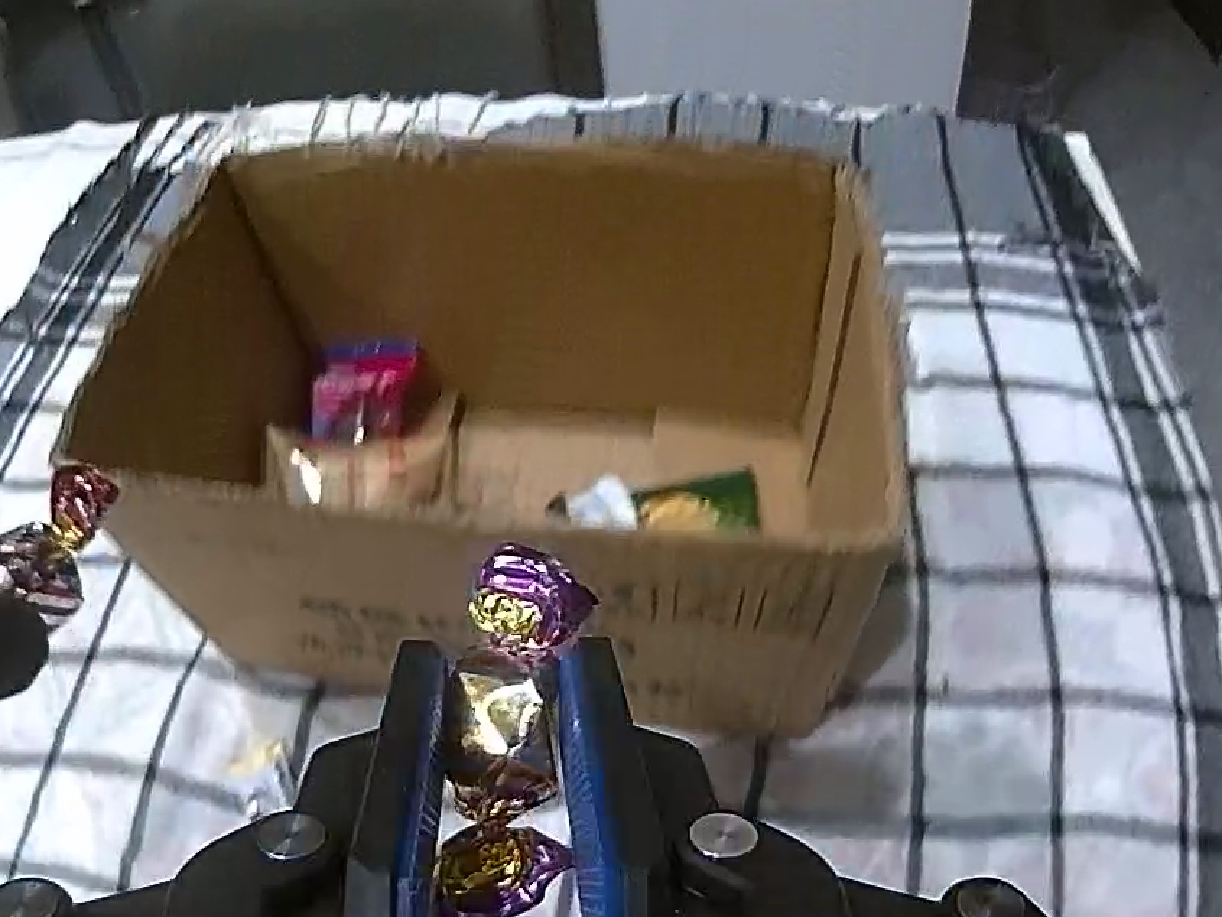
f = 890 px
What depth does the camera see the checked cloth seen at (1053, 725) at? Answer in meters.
0.281 meters
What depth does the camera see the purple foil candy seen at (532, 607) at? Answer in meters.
0.130 meters
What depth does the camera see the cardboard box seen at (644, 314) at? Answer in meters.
0.342 meters
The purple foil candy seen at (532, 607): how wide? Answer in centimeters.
1.8 centimeters
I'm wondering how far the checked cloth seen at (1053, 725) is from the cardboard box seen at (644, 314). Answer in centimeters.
23.1 centimeters
